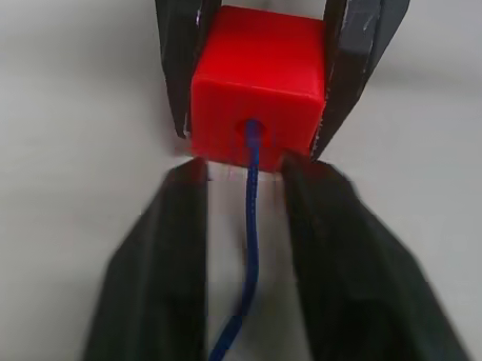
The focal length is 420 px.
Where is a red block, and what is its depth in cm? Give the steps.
Pixel: (258, 72)
Opposite edges: (192, 79), (323, 99)
Size in the image = √((323 − 192)² + (99 − 79)²) = 133 px
Real size ≈ 2.9 cm
Distance = focal length × real size / size in the image = 420 × 2.9 / 133 = 9.2 cm
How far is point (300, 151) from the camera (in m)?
0.10
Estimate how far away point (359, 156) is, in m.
0.11
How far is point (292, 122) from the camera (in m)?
0.09
